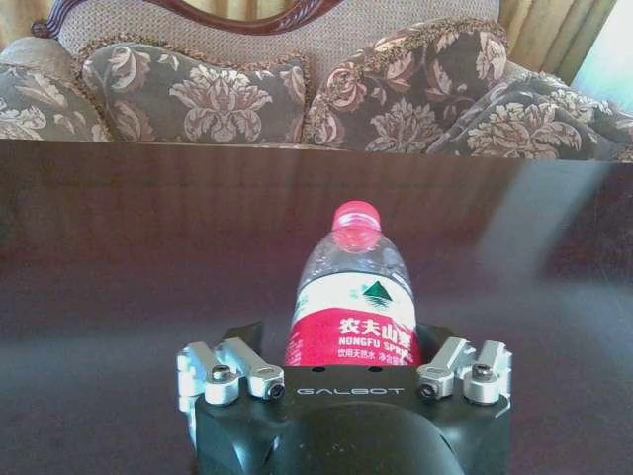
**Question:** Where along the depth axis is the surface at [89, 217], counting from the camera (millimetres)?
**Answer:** Approximately 281 mm.

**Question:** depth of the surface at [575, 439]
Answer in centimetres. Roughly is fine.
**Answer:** The camera is 22 cm from the surface at [575, 439].

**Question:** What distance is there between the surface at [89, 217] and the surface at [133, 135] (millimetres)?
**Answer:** Just about 1002 mm.

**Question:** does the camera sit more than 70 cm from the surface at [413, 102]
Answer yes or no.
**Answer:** yes

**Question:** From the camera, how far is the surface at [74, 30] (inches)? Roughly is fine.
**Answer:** Its depth is about 47 in.

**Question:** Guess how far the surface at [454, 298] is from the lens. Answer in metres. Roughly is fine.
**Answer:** That's 0.29 m.

